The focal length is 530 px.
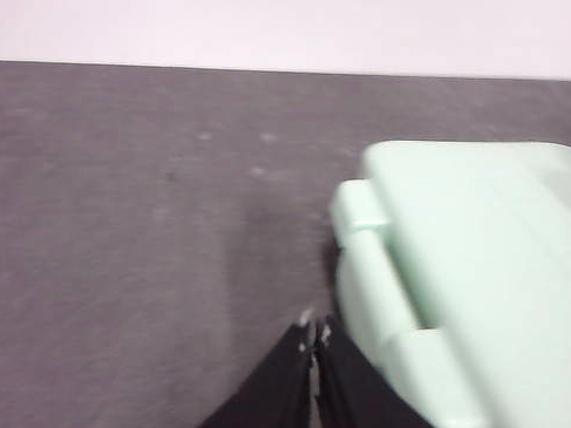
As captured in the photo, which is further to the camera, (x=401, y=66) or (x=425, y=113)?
(x=401, y=66)

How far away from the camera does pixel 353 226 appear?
29.3 centimetres

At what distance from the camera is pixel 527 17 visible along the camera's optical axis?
0.71m

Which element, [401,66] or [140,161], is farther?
[401,66]

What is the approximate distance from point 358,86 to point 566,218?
16.89 inches

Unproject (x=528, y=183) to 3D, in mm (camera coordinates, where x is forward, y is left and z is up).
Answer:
(319, -148, 19)

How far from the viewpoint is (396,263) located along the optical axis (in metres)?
0.28

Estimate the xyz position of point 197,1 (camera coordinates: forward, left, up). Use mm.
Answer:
(643, 105, 254)

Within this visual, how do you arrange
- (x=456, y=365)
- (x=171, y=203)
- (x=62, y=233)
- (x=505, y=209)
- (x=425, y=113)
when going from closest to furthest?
1. (x=456, y=365)
2. (x=505, y=209)
3. (x=62, y=233)
4. (x=171, y=203)
5. (x=425, y=113)

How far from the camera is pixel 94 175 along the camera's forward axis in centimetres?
45.8

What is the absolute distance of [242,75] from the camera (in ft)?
2.23

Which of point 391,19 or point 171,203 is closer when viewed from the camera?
point 171,203

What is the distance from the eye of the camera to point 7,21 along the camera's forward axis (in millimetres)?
630

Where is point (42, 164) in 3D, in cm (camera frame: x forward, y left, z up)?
(46.4, 20.5, 4.2)

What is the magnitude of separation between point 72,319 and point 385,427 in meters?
0.29

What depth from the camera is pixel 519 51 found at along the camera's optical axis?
73.5 centimetres

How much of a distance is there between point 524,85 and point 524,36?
0.07 m

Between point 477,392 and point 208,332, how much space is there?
17.3cm

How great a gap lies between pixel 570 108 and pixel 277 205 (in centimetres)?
45.1

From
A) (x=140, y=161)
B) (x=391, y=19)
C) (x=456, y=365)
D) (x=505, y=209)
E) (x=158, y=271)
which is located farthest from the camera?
(x=391, y=19)

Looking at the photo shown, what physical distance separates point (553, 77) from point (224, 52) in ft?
1.57

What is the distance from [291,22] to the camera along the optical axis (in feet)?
2.20

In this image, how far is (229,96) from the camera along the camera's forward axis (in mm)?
618
